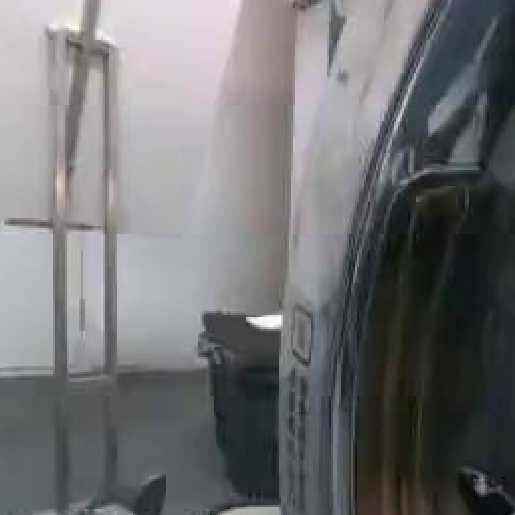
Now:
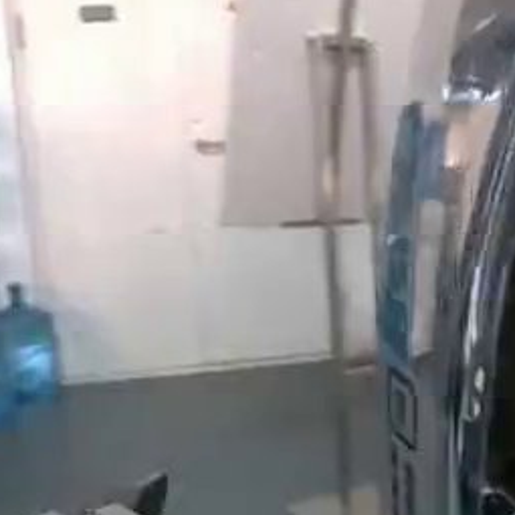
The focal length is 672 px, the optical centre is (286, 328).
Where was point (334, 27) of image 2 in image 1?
[77, 24]
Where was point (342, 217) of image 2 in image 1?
[75, 221]
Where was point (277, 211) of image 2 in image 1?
[3, 207]
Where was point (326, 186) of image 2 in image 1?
[58, 189]
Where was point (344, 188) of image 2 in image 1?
[78, 193]
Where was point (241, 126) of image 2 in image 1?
out of view
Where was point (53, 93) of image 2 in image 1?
out of view
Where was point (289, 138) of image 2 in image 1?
[20, 131]
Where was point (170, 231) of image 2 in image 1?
out of view
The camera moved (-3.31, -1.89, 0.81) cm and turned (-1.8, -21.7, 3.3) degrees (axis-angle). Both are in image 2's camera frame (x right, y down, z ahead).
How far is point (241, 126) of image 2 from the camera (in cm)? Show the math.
Match in image 1: out of view, so can't triangulate
Estimated depth ≈ 136.4 cm
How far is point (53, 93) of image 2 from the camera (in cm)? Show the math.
Match in image 1: out of view, so can't triangulate
Estimated depth ≈ 306.9 cm
